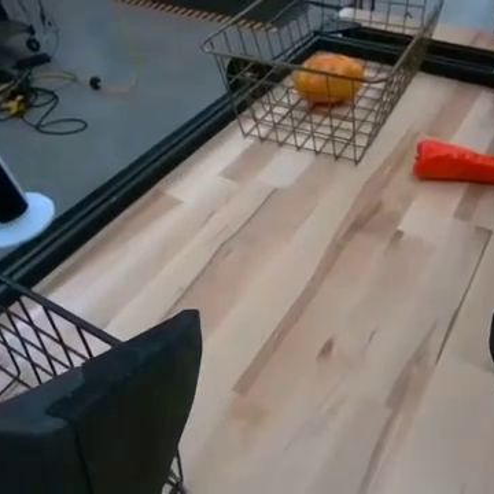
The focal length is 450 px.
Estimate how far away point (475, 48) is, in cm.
68.4
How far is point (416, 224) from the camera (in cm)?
45.6
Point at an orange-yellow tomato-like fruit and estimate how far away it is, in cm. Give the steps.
Pixel: (327, 89)
Edges: (328, 54), (328, 103)
Size in the image = 103 − 54 = 49 px
Physical size ≈ 6.4 cm
Depth = focal length × physical size ÷ size in the image = 450 × 6.4 ÷ 49 = 58.8 cm
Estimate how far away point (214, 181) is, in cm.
51.4
